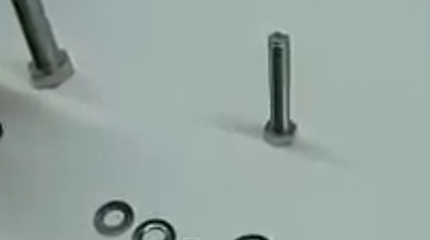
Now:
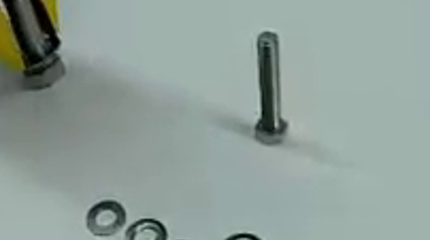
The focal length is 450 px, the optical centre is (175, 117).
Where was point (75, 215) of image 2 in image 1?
[83, 216]
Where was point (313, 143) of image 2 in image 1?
[321, 144]
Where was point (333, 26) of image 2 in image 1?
[341, 28]
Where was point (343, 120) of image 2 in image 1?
[352, 122]
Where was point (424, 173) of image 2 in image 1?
out of view
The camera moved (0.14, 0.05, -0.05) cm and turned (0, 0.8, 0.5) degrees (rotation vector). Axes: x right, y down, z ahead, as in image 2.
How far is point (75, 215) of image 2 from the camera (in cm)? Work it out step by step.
Match in image 1: (83, 216)
Lens distortion: small
Without the rotation = (83, 216) rotated by (0, -0.8, -0.5) degrees = (77, 217)
Disparity in x = 77 - 75 = 2 px, too small to triangulate
Estimated depth: about 21.6 cm
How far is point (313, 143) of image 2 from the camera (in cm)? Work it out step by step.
Match in image 1: (321, 144)
Lens distortion: too large to triangulate
Estimated depth: about 22.5 cm
